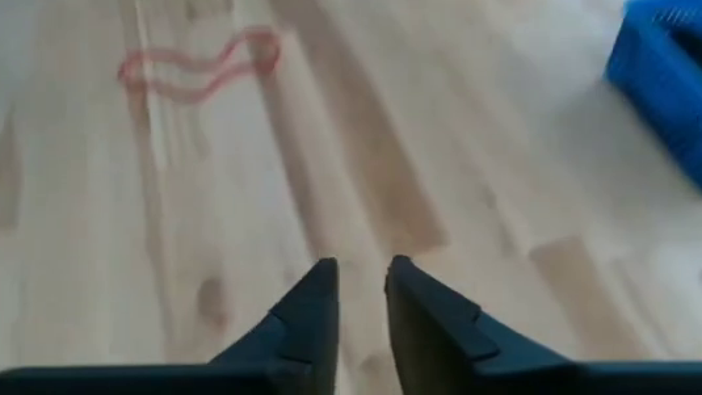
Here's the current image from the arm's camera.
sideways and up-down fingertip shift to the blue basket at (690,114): 8.8 inches to the right; 0.5 inches up.
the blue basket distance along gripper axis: 7.0 inches.
